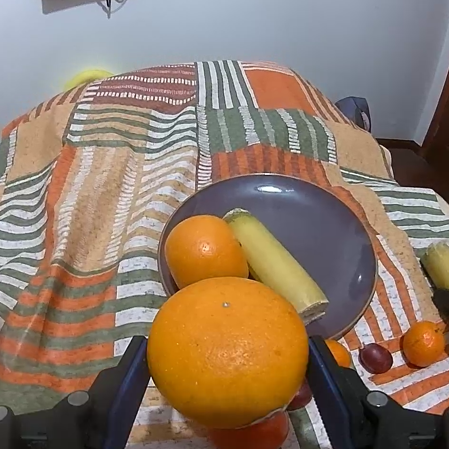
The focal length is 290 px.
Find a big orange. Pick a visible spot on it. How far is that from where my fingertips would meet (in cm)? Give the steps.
Where the fingertips would meet: pixel (228, 342), depth ≈ 13.1 cm
Big orange: pixel (227, 352), depth ≈ 9.2 cm
Forward = object depth − fingertip depth = 9.2 − 13.1 = -3.9 cm
Right of the fingertips ≈ 0.0 cm
Down from the fingertips ≈ -0.7 cm
Distance = √(forward² + right² + down²) = √((-3.9)² + 0.0² + (-0.7)²) = 4.0 cm
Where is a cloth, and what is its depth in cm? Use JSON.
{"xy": [38, 290], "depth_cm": 21.5}
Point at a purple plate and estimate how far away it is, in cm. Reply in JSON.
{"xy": [317, 228], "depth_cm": 27.5}
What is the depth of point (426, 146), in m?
1.666
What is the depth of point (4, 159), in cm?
34.5
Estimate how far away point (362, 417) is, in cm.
6.8
